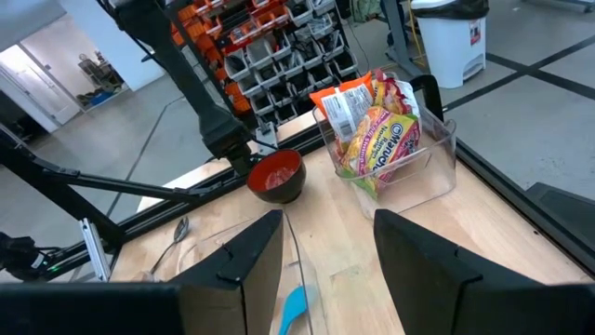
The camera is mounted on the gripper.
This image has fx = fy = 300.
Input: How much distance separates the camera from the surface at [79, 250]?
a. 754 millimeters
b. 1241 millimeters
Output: a.
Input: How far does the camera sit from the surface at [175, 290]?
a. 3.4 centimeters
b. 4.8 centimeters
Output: a.
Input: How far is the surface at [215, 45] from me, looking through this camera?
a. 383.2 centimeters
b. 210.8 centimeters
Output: b.
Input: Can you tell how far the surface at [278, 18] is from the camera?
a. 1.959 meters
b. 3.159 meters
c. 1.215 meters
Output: a.
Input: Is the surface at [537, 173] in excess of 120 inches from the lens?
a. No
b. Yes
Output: a.
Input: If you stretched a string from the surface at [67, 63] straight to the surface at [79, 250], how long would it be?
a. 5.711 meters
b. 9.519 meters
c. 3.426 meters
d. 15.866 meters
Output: a.
